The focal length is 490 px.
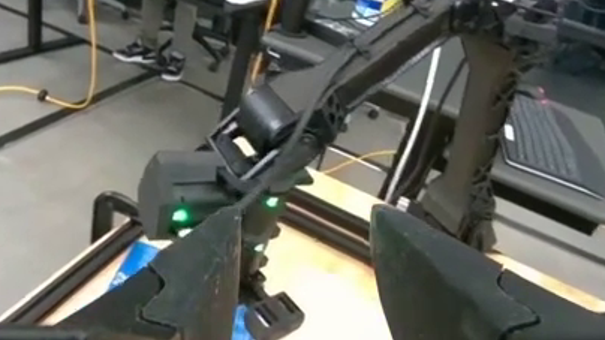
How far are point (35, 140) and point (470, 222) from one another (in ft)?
6.974

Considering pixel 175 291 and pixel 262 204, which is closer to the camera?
pixel 175 291

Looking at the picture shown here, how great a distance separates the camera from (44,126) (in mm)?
2271

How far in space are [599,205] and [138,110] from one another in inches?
89.88

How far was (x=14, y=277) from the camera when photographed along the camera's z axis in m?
1.523

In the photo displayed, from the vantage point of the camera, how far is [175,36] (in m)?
3.080

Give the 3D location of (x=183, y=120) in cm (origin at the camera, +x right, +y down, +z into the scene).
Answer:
(-68.0, -28.2, 269.1)

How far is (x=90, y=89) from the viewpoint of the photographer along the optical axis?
106.69 inches

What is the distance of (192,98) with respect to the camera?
2951 millimetres

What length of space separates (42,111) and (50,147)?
0.350m

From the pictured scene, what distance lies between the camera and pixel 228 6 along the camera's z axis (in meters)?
1.930

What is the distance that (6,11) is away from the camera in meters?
3.295

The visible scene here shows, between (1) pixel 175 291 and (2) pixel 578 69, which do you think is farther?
(2) pixel 578 69

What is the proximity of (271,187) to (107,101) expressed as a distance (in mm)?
2519

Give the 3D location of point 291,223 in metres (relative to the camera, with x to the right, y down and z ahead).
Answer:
(-0.019, 0.081, 0.744)

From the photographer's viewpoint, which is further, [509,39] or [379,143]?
[379,143]

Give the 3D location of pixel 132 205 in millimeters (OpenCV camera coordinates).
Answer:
(-227, 48, 628)

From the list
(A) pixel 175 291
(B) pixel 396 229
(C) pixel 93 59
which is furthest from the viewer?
(C) pixel 93 59

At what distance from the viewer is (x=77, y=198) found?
1.928m

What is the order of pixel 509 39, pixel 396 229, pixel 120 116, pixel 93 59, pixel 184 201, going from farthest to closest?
pixel 93 59, pixel 120 116, pixel 509 39, pixel 184 201, pixel 396 229

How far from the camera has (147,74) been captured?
3067 millimetres

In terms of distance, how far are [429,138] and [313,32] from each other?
0.352 meters

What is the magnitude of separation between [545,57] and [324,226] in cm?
38.0
